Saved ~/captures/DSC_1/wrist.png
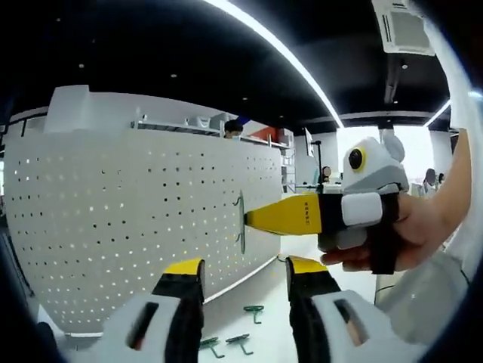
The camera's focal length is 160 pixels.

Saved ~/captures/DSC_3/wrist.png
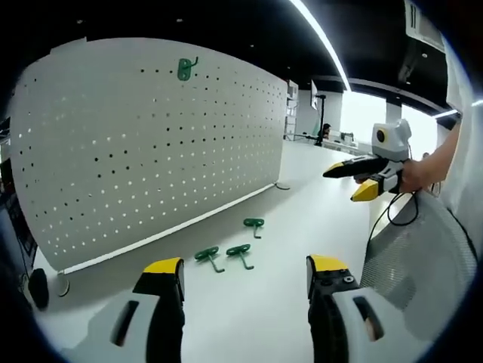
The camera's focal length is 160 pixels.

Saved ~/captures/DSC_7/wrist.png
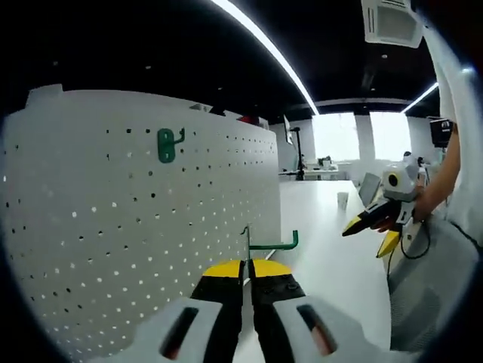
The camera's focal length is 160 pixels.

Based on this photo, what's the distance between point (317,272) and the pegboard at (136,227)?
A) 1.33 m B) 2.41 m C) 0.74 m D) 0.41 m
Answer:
D
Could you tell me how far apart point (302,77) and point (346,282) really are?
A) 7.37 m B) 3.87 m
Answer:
B
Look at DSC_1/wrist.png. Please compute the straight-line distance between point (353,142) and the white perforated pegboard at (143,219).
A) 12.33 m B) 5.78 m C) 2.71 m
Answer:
B
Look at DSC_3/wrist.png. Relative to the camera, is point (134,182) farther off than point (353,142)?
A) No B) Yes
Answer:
A
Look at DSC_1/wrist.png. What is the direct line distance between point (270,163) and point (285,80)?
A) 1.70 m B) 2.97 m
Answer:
B
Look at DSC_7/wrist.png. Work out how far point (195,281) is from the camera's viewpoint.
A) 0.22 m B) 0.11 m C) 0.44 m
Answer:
A
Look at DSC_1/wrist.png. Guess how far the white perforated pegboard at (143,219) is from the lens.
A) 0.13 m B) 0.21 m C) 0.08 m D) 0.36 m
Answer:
B
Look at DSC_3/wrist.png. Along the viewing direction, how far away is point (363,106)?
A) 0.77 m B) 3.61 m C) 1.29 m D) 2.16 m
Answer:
B
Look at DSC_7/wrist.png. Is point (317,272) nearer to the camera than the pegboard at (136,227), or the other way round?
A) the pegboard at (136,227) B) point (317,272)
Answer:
A
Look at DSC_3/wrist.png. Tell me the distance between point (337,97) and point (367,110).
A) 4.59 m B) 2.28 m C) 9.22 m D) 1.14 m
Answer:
D
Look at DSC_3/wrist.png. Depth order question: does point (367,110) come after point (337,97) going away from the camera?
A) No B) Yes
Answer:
A
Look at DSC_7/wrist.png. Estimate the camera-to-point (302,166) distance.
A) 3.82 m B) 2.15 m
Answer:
B
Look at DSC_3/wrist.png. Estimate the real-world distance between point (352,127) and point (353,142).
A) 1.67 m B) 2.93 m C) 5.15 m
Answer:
A
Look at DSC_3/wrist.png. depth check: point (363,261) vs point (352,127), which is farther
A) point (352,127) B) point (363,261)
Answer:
A
